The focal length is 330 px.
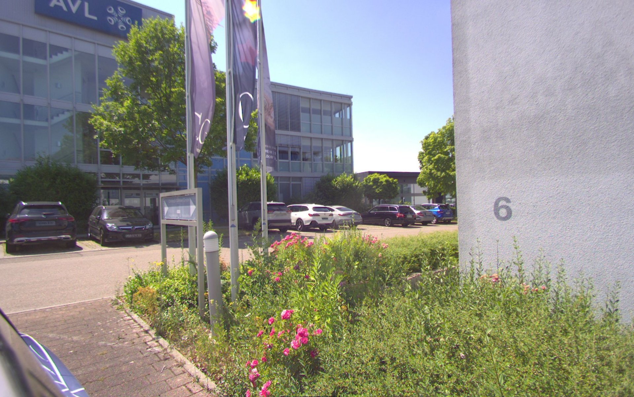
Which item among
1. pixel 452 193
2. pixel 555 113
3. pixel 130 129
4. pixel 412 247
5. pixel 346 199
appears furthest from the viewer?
pixel 452 193

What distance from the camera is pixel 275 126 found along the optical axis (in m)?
7.07

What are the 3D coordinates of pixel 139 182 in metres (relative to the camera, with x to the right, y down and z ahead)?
(-11.63, -1.00, 22.20)

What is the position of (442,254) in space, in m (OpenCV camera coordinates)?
(3.70, 1.59, 9.36)

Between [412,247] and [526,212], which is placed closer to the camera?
[526,212]

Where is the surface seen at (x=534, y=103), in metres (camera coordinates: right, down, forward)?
(3.51, -1.45, 5.21)

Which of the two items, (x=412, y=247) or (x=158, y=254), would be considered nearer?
(x=412, y=247)

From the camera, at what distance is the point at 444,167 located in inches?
1078

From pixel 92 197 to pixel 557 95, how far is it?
790 inches

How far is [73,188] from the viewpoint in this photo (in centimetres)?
1619

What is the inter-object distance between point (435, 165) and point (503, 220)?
24030mm

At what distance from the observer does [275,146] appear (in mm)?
7098

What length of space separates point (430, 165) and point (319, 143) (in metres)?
10.7

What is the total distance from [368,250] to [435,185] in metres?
22.2

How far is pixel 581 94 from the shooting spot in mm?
4719

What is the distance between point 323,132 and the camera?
103ft

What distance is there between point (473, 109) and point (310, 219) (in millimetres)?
12482

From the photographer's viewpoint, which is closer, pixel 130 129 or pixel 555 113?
pixel 555 113

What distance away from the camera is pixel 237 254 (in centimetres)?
1083

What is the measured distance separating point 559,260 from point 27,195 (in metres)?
19.8

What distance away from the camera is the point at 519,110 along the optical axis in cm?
533

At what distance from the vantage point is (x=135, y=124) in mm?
14178

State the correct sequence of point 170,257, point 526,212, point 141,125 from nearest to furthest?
point 526,212 < point 170,257 < point 141,125
